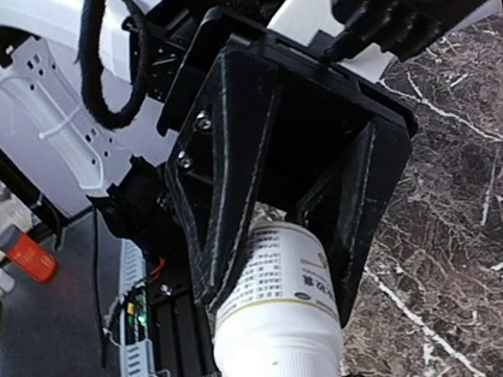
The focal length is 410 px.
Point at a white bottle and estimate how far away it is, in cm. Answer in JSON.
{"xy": [277, 328], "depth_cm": 9.0}
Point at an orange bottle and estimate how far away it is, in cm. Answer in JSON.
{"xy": [16, 243], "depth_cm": 58.5}
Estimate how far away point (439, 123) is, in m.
0.528
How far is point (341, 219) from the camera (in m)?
0.135
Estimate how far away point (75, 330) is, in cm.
52.5
